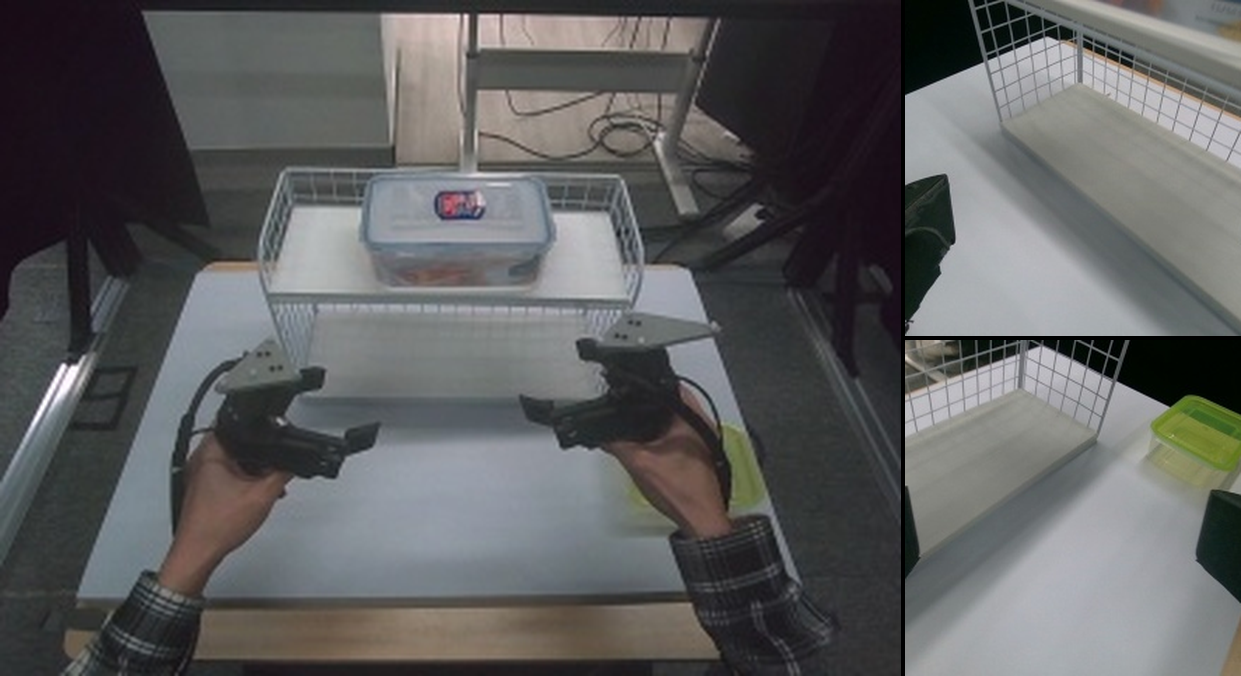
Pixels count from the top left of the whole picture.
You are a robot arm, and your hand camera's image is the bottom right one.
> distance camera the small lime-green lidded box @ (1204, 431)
It's roughly 427 mm from the lens.
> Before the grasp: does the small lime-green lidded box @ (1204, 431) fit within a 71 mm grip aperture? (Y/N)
N
